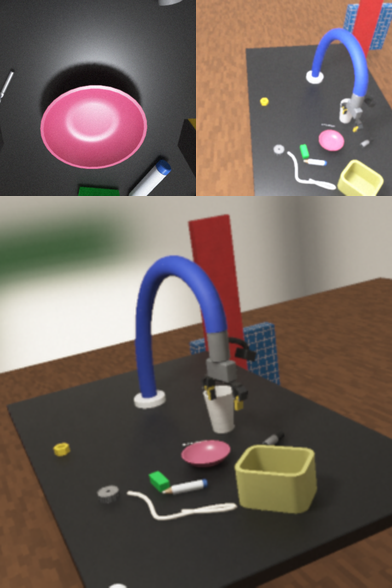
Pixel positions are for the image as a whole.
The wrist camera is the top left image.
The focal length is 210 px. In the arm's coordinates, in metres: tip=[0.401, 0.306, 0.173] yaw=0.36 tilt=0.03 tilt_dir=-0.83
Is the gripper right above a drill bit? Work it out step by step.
Drill bit: pixel (3, 91)
Going straight down, the gripper lands at: (85, 53)
Error right in the picture ≈ -0.083 m
Error up in the picture ≈ -0.039 m
Picture right, in the arm's axes = (cos(yaw), sin(yaw)) = (cos(0.36), sin(0.36)) = (0.936, 0.352)
Picture up, in the arm's axes = (-sin(yaw), cos(yaw)) = (-0.352, 0.936)
Move = error right * picture right + error up * picture up = -0.083 * (0.936, 0.352) + (-0.039) * (-0.352, 0.936) = (-0.064, -0.066) m
New position = tip + move = (0.401, 0.306) + (-0.064, -0.066) = (0.337, 0.240) m
Length of the move = sqrt((-0.064)^2 + (-0.066)^2) = 0.092 m
Lined up (within 0.02 m)? 0.092 >= 0.02, so no
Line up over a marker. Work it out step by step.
Marker: pixel (151, 179)
Going straight down, the gripper lands at: (85, 53)
Error right in the picture ≈ 0.084 m
Error up in the picture ≈ -0.160 m
Picture right, in the arm's axes = (cos(yaw), sin(yaw)) = (cos(0.36), sin(0.36)) = (0.936, 0.352)
Picture up, in the arm's axes = (-sin(yaw), cos(yaw)) = (-0.352, 0.936)
Move = error right * picture right + error up * picture up = 0.084 * (0.936, 0.352) + (-0.160) * (-0.352, 0.936) = (0.135, -0.120) m
New position = tip + move = (0.401, 0.306) + (0.135, -0.120) = (0.536, 0.186) m
Length of the move = sqrt(0.135^2 + (-0.120)^2) = 0.181 m
Already lined up (within 0.02 m)? 0.181 >= 0.02, so no
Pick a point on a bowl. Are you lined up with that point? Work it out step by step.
Bowl: pixel (93, 127)
Going straight down, the gripper lands at: (85, 53)
Error right in the picture ≈ 0.010 m
Error up in the picture ≈ -0.086 m
Picture right, in the arm's axes = (cos(yaw), sin(yaw)) = (cos(0.36), sin(0.36)) = (0.936, 0.352)
Picture up, in the arm's axes = (-sin(yaw), cos(yaw)) = (-0.352, 0.936)
Move = error right * picture right + error up * picture up = 0.010 * (0.936, 0.352) + (-0.086) * (-0.352, 0.936) = (0.040, -0.077) m
New position = tip + move = (0.401, 0.306) + (0.040, -0.077) = (0.441, 0.229) m
Length of the move = sqrt(0.040^2 + (-0.077)^2) = 0.087 m
Lined up (within 0.02 m)? 0.087 >= 0.02, so no
